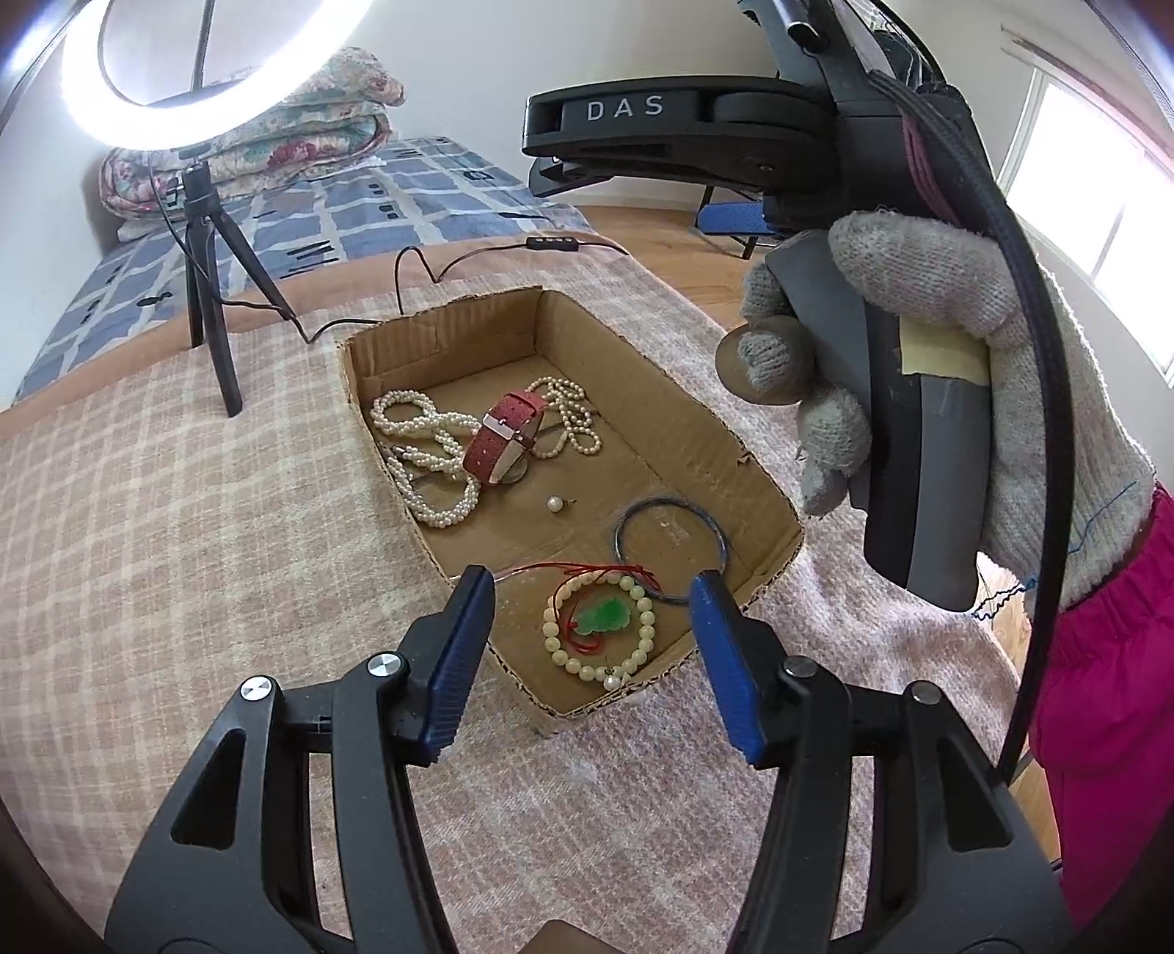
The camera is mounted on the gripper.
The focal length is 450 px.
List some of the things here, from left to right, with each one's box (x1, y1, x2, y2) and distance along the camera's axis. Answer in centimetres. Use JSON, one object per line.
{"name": "bed", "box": [16, 136, 591, 401], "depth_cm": 71.4}
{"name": "cardboard box", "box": [343, 288, 802, 730], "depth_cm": 32.3}
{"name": "pearl necklace", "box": [371, 390, 481, 528], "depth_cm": 27.6}
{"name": "red wristwatch", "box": [463, 392, 548, 485], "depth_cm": 23.3}
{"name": "pearl necklace", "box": [526, 377, 602, 459], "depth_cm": 33.1}
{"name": "pearl necklace", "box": [542, 570, 656, 693], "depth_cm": 20.0}

